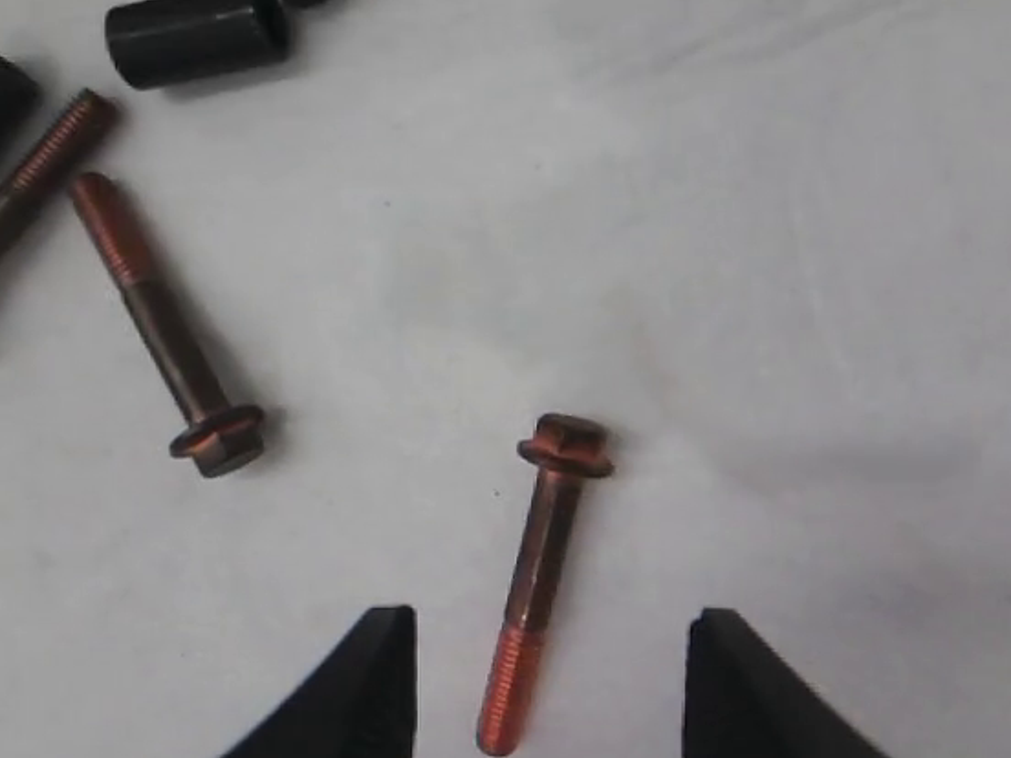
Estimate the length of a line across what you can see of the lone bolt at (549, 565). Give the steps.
Actual size ≈ 6.6 cm
Opposite edges: (527, 720), (571, 416)
Size in pixels = √((571 - 527)² + (720 - 416)²) = 307 px
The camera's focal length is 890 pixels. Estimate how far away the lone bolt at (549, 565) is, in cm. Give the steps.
Distance = focal length · actual size / size in pixels = 890 · 6.6 / 307 = 19.1 cm
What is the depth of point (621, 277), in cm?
18.1
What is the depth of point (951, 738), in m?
0.18
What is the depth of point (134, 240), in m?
0.19
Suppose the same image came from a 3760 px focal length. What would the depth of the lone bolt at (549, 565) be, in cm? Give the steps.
Distance = focal length · actual size / size in pixels = 3760 · 6.6 / 307 = 80.8 cm
